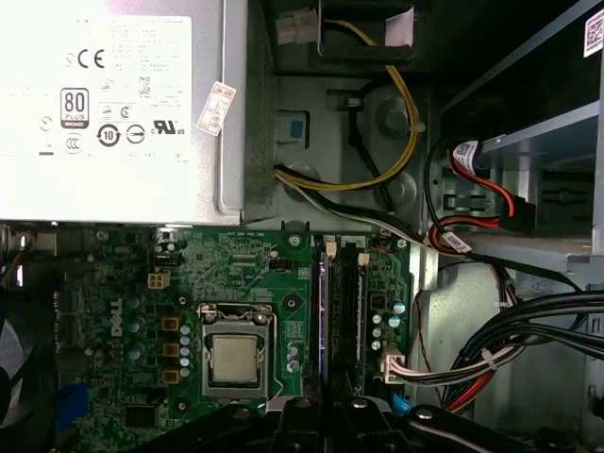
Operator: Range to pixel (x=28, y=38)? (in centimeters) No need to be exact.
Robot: 11 centimeters
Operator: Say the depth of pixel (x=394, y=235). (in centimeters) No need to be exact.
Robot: 25 centimeters
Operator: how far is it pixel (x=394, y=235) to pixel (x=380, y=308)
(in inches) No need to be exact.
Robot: 2 inches
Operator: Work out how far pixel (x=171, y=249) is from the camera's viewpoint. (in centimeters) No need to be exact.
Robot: 25 centimeters
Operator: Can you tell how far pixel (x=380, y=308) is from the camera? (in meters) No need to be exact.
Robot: 0.25 meters
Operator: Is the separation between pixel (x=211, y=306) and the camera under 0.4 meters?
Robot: Yes
